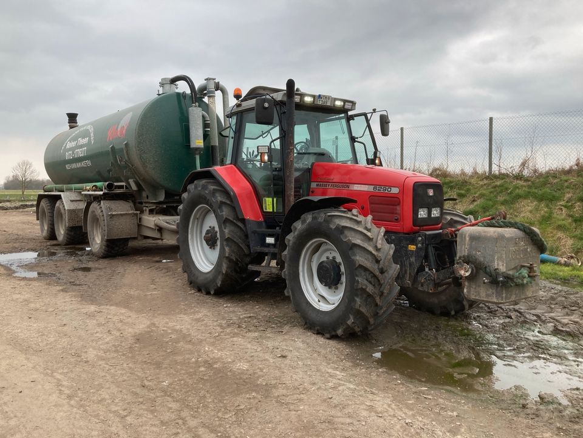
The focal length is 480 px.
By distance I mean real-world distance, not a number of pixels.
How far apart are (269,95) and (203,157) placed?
3.82 meters

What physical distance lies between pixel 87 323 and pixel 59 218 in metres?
7.10

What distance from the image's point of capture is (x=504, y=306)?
5852 millimetres

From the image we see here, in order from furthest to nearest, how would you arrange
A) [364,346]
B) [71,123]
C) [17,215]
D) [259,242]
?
[17,215]
[71,123]
[259,242]
[364,346]

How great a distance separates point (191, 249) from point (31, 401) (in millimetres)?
3504

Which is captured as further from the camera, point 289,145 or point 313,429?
point 289,145

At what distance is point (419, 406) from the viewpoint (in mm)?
3295

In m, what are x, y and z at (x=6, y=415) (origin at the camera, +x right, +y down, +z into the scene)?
(-1.86, 1.28, 3.16)

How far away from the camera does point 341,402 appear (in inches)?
129

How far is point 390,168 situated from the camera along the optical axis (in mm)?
5207

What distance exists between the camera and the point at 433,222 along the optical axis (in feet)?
16.1

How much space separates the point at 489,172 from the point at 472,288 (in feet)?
28.1

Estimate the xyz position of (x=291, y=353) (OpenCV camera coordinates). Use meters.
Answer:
(0.00, 1.16, 4.20)

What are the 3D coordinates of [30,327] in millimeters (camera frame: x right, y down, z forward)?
(-2675, 1109, 4961)

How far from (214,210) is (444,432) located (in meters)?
3.90

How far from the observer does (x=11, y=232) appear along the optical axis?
46.6 ft

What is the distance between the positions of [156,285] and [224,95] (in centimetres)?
375

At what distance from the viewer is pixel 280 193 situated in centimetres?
568

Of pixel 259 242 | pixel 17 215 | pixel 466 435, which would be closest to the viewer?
pixel 466 435

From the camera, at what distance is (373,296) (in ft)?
13.6

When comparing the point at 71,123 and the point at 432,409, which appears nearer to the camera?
the point at 432,409

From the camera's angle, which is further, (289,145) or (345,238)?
(289,145)

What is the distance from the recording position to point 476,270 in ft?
13.7
